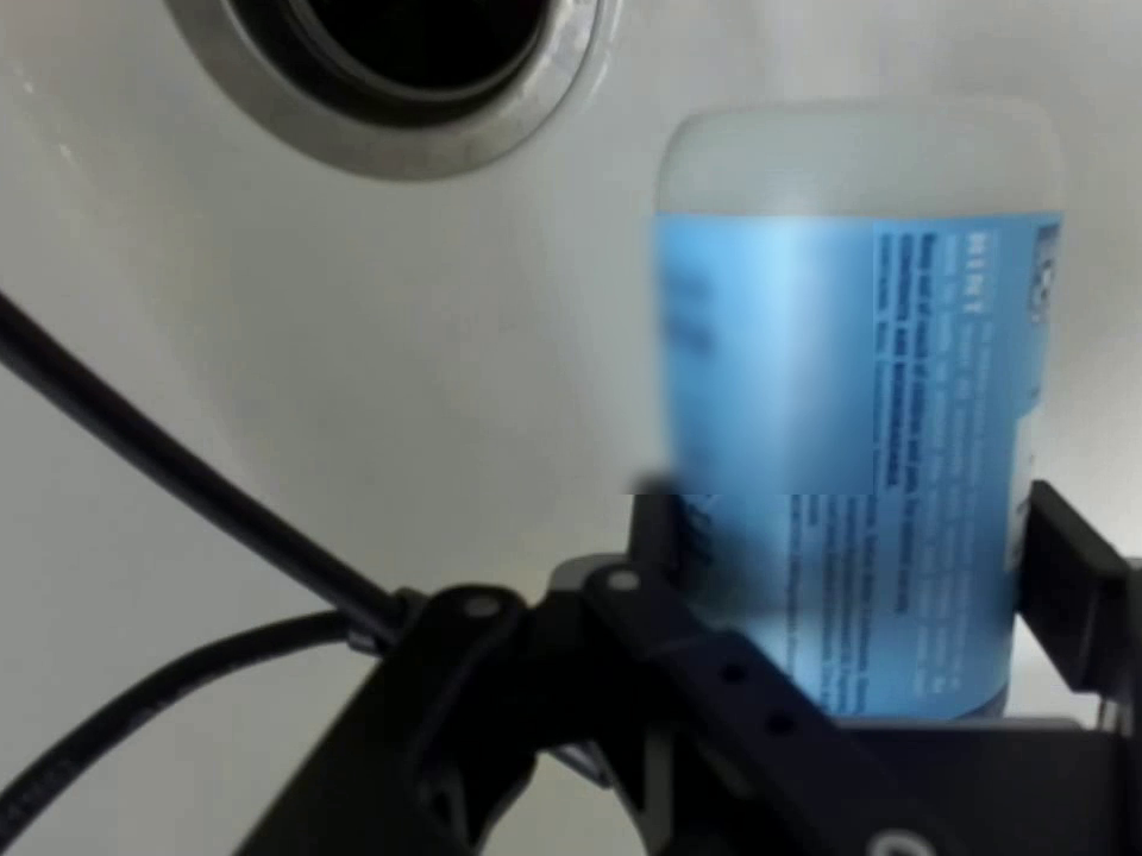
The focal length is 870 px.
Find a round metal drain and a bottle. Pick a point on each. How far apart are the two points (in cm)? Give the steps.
Round metal drain: pixel (407, 150), depth ≈ 25.4 cm
Bottle: pixel (860, 404), depth ≈ 12.9 cm
Offset across the image ≈ 13.1 cm
Depth offset = 25.4 − 12.9 = 12.5 cm
Straight-line distance = √(offset across the image² + depth offset²) = √(13.1² + 12.5²) = 18.1 cm
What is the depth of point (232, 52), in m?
0.24
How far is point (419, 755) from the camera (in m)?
0.09
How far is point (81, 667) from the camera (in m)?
0.35
